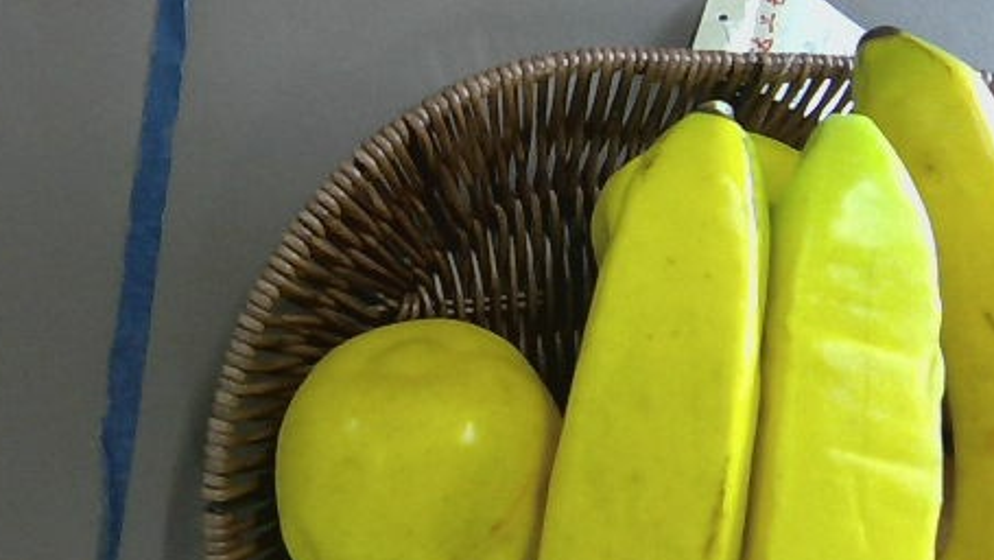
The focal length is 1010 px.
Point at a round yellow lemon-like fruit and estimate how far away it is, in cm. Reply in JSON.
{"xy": [418, 434], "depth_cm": 22.3}
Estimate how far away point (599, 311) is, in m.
0.223
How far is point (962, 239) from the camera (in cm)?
24.2
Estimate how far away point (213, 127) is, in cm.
29.8
